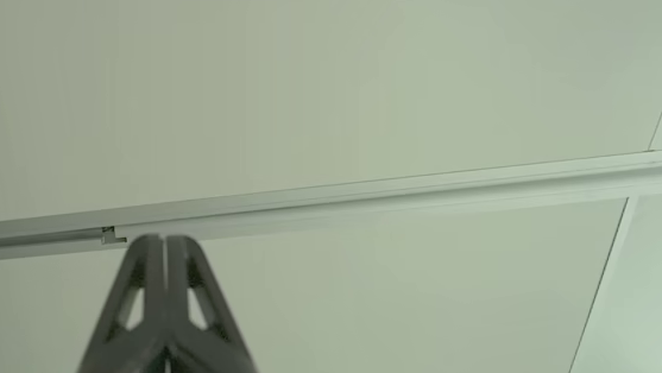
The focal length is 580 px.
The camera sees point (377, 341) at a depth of 1.020 meters.
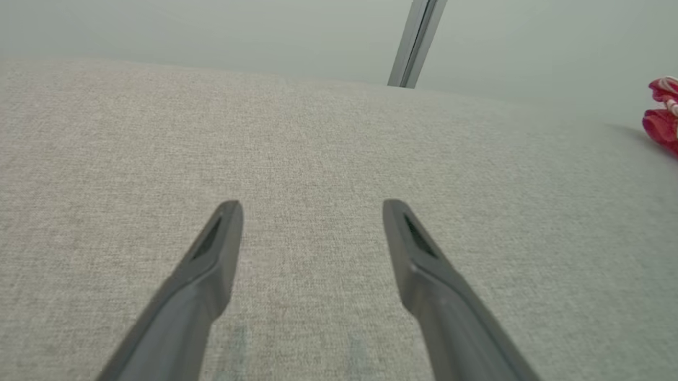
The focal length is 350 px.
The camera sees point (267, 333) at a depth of 0.144 meters.
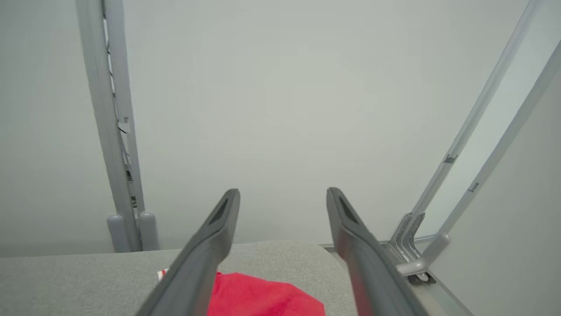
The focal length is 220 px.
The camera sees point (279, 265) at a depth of 0.359 meters.
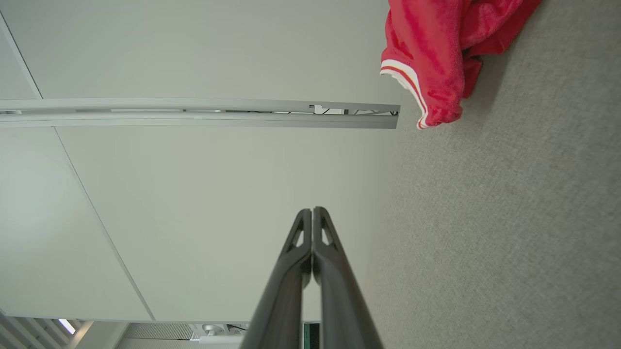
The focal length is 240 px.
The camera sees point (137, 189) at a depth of 0.775 meters.
